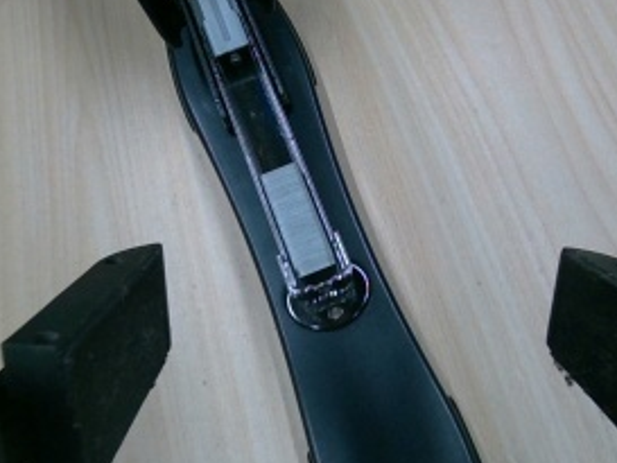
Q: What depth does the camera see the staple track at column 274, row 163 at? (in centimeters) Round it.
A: Roughly 16 cm.
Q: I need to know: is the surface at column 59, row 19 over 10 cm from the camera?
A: Yes.
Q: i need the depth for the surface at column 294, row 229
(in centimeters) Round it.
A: Roughly 14 cm.
